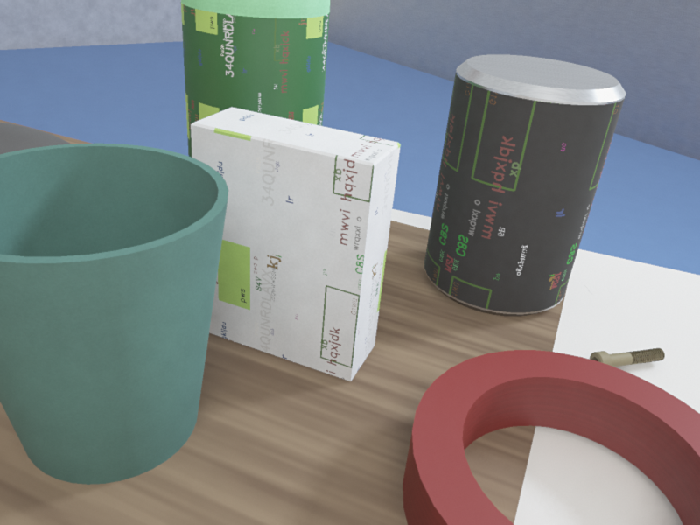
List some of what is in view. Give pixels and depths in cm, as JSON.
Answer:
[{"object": "box", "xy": [299, 236], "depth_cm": 22.3}, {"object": "cup", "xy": [105, 314], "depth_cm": 15.3}]

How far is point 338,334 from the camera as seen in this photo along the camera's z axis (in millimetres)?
236

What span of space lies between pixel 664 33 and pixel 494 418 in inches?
112.54

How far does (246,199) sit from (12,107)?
8.674ft

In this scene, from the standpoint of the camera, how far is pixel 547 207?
0.866ft

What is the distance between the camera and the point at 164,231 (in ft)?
0.707

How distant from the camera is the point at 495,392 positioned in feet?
0.707

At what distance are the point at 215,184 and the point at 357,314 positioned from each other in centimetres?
7.4

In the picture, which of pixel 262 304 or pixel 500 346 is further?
pixel 500 346

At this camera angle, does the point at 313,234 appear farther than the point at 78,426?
Yes

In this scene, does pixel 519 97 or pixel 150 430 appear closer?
pixel 150 430

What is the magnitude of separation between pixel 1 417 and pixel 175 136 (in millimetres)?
2224

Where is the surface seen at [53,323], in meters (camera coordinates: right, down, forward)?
(-0.073, 0.015, 0.150)

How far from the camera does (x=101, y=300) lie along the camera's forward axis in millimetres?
150

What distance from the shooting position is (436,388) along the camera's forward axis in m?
0.209

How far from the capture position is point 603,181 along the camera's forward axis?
7.426ft

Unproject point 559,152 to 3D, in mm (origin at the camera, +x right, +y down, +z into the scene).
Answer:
(87, -45, 251)

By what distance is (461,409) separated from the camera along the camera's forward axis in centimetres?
20.1
